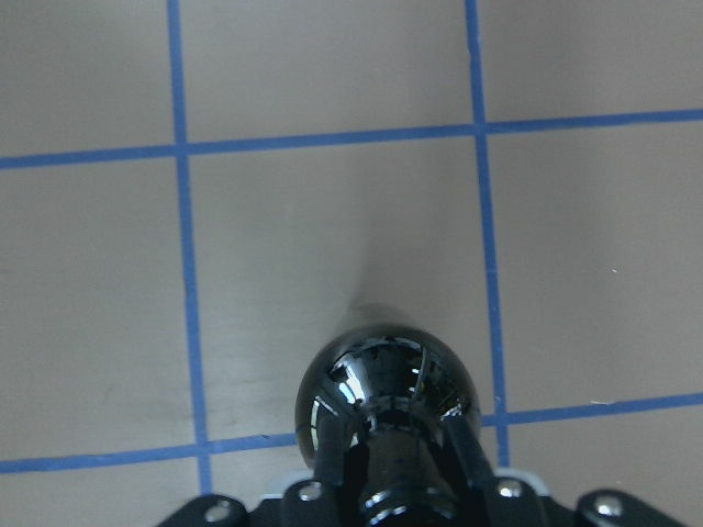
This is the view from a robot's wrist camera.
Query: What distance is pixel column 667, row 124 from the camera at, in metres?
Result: Approximately 0.441 m
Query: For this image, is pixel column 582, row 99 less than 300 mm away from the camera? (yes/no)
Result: No
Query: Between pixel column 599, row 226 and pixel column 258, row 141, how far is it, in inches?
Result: Approximately 11.8 in
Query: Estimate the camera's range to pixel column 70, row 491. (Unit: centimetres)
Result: Approximately 41.2 cm
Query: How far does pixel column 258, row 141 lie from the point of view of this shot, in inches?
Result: Approximately 16.7 in
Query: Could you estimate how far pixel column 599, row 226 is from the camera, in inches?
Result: Approximately 17.2 in
